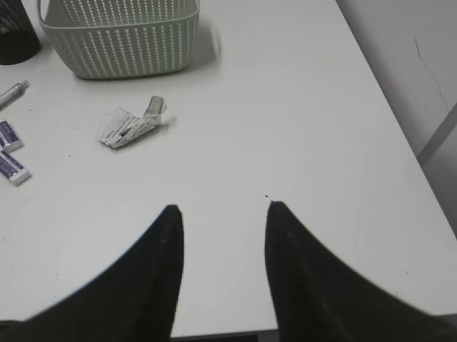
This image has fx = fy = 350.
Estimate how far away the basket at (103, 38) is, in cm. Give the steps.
Physical size ≈ 18.4 cm
Edges: (49, 39), (194, 39)
Apparent size = 194 − 49 = 145 px
Distance = focal length × physical size / apparent size = 350 × 18.4 / 145 = 44.4 cm
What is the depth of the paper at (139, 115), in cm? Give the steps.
Physical size ≈ 9.5 cm
Edges: (98, 139), (165, 101)
Apparent size = √((165 − 98)² + (139 − 101)²) = 77 px
Distance = focal length × physical size / apparent size = 350 × 9.5 / 77 = 43.2 cm
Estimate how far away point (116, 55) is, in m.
0.467
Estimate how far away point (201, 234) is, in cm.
36.0
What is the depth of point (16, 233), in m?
0.359
